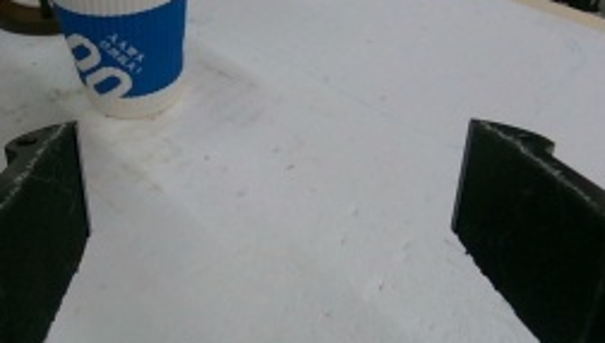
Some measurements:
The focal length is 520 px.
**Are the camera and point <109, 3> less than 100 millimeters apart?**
No.

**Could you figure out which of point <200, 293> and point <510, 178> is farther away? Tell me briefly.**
Farther: point <200, 293>

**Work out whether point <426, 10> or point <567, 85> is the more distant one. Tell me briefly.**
point <426, 10>

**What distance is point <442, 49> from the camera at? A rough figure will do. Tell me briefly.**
380 millimeters or so.

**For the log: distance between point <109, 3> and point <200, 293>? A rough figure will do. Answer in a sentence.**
I get 140 millimeters.

